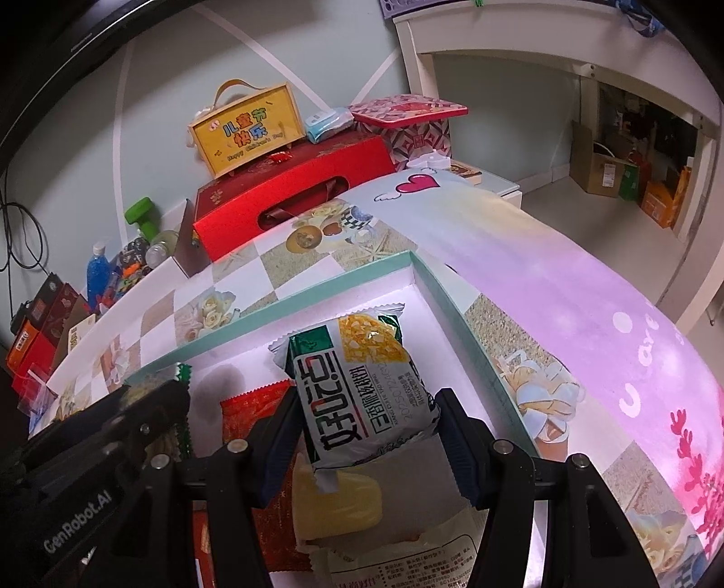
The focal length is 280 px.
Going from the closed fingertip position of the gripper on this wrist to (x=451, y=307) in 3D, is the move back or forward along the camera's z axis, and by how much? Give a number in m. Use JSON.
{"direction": "forward", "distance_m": 0.022}

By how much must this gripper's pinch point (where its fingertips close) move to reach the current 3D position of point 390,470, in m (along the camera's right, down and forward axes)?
(0.011, 0.042, 0.000)

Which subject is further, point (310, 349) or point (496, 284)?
point (496, 284)

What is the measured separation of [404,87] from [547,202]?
85.5cm

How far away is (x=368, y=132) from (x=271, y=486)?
0.525 m

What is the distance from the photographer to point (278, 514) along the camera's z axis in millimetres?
116

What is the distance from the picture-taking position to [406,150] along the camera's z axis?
476mm

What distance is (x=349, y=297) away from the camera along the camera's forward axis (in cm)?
19.7

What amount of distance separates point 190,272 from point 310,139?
32.6 cm

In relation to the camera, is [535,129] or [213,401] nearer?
[213,401]

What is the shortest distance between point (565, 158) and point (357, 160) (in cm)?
137.7

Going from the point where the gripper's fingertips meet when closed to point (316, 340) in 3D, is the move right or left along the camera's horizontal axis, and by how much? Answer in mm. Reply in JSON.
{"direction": "left", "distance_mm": 23}

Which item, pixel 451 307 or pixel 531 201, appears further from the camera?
pixel 531 201

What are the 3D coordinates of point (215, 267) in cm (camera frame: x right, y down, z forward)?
(-18.2, -6.2, 29.7)

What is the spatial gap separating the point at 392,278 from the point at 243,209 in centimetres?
29.0

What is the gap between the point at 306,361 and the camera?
11.3 centimetres

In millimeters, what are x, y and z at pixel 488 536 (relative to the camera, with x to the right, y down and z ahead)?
(27, 49, 44)

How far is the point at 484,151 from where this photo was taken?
82.1 centimetres

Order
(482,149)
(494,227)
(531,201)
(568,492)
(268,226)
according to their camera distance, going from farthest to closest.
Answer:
(531,201) → (482,149) → (268,226) → (494,227) → (568,492)

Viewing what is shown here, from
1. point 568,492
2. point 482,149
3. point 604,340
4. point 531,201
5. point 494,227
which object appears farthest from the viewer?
point 531,201

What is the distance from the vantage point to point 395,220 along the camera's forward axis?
26.2 cm

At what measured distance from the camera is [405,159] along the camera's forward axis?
0.488 metres

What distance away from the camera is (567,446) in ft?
0.348

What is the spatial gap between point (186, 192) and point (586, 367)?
718mm

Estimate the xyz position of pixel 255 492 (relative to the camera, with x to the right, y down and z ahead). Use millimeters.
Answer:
(-31, 48, 62)

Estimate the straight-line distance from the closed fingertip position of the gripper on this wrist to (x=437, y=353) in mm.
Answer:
58

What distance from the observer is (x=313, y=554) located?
9.3 cm
